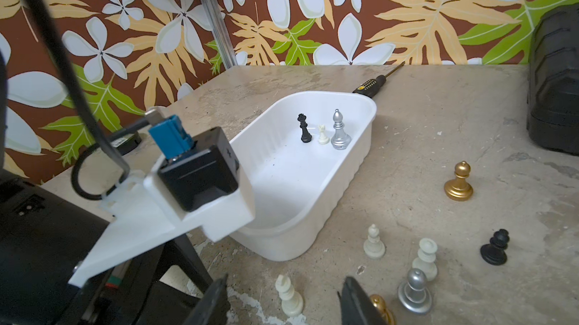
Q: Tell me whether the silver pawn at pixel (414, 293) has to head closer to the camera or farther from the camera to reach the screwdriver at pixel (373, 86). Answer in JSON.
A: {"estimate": "farther"}
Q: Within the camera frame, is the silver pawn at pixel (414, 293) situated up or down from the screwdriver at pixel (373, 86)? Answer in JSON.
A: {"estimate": "down"}
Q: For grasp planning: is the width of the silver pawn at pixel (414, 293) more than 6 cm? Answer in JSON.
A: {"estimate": false}
